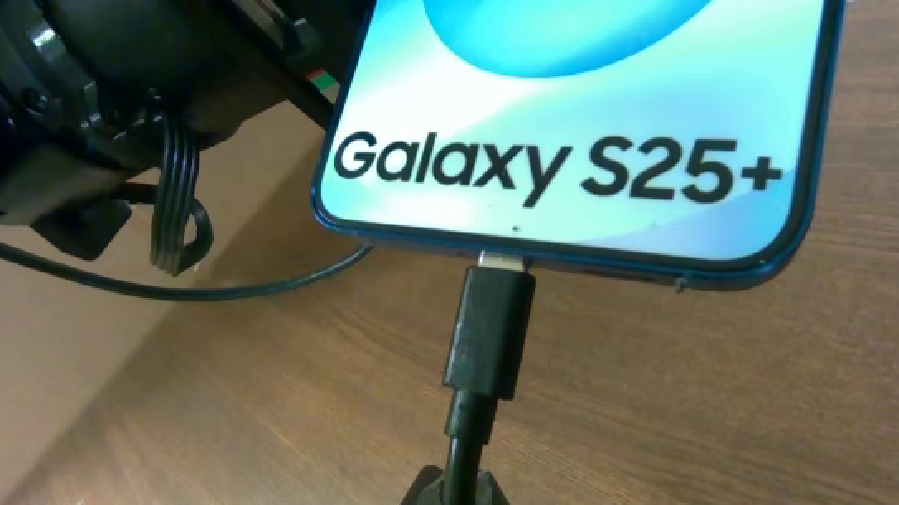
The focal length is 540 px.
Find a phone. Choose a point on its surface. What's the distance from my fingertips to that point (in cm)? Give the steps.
Where the fingertips would meet: at (462, 494), depth ≈ 9.5 cm
Phone: at (580, 134), depth ≈ 7.5 cm
Ahead = object depth - fingertip depth = 7.5 - 9.5 = -2.0 cm
Right of the fingertips ≈ 1.6 cm
Down from the fingertips ≈ -5.7 cm
Distance = √(ahead² + right² + down²) = √((-2.0)² + 1.6² + (-5.7)²) = 6.2 cm
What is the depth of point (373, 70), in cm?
9.3
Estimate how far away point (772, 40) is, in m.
0.067
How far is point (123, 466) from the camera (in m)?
0.549
